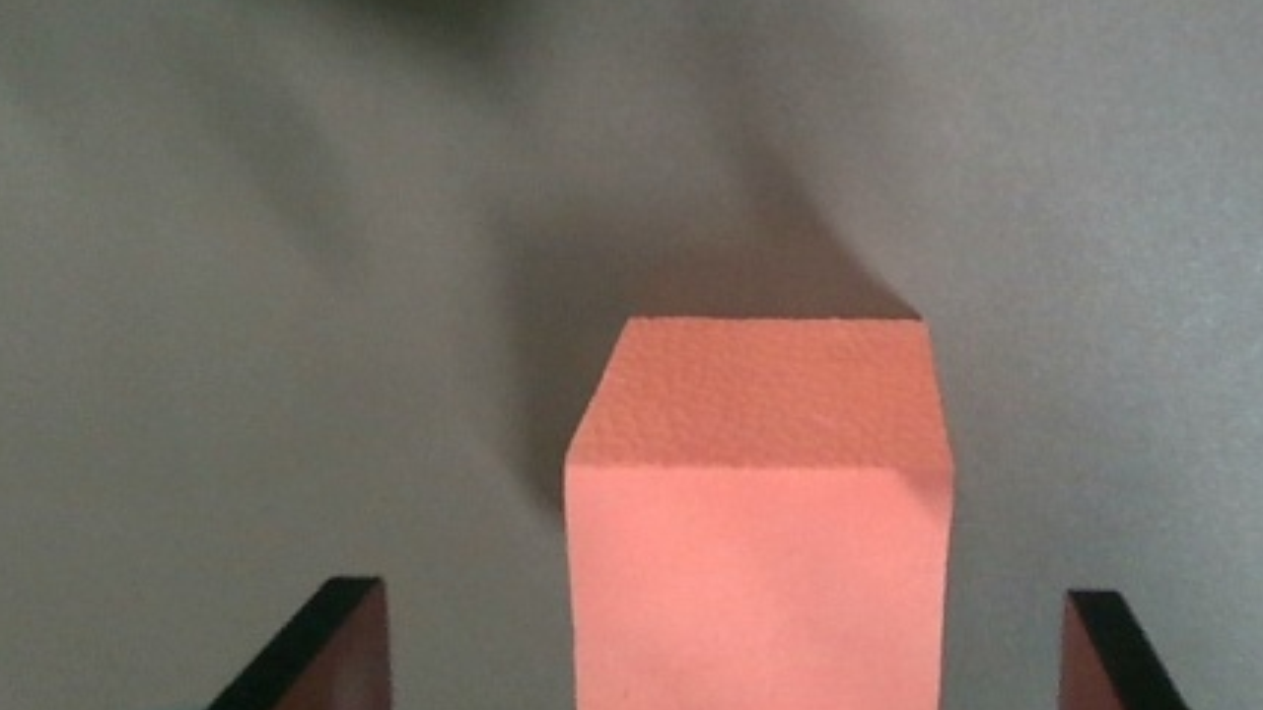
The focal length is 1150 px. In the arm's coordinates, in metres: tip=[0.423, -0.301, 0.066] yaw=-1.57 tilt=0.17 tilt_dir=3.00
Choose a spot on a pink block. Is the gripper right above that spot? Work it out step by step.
Pink block: at (761, 465)
Where the gripper would land: (734, 594)
Offset right in the image ≈ 0.005 m
Offset up in the image ≈ 0.022 m
Image right, in the arm's axes = (cos(yaw), sin(yaw)) = (cos(-1.57), sin(-1.57)) = (0.001, -1.000)
Image up, in the arm's axes = (-sin(yaw), cos(yaw)) = (1.000, 0.001)
Move = offset right × image right + offset up × image up = 0.005 × (0.001, -1.000) + 0.022 × (1.000, 0.001) = (0.022, -0.005) m
Goal = tip + move = (0.423, -0.301) + (0.022, -0.005) = (0.445, -0.306) m
Length of the move = √(0.022² + (-0.005)²) = 0.023 m
Lined up (within 0.02 m)? 0.023 ≥ 0.02, so no
